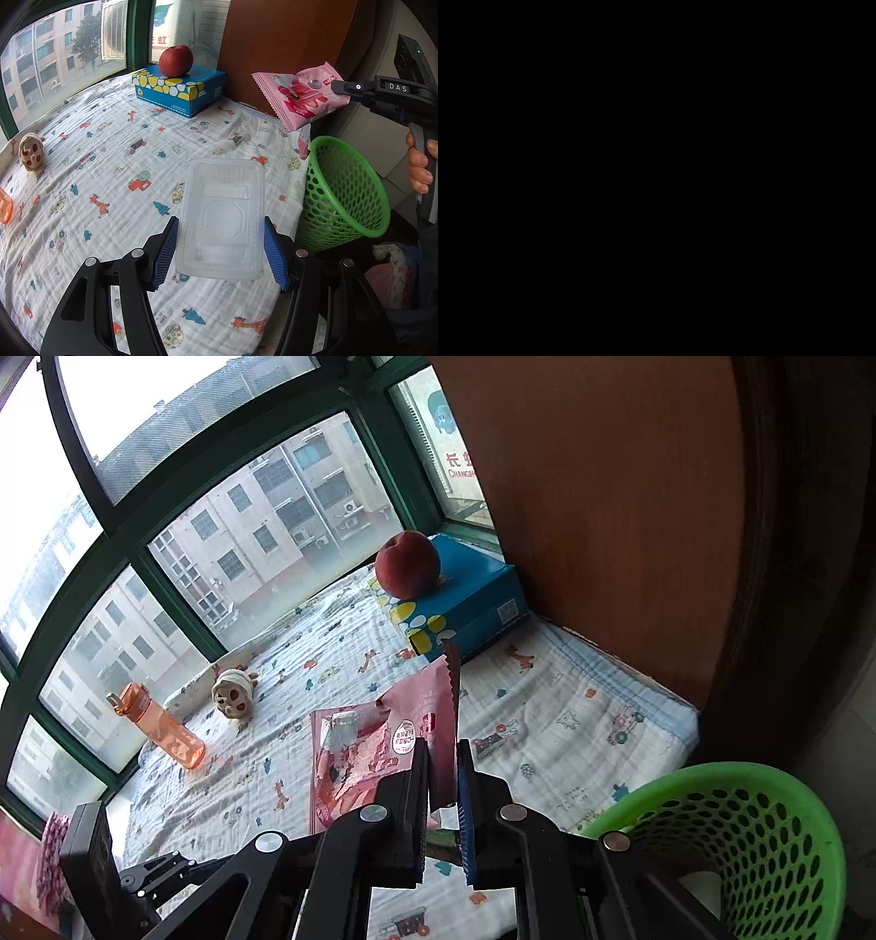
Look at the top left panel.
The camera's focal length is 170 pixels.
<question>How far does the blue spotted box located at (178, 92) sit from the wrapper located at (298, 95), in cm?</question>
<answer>27 cm.</answer>
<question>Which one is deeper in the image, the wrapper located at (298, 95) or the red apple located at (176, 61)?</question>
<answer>The red apple.</answer>
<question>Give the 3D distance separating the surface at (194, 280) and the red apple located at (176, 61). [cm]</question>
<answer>42 cm.</answer>
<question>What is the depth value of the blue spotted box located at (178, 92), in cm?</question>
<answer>33 cm.</answer>
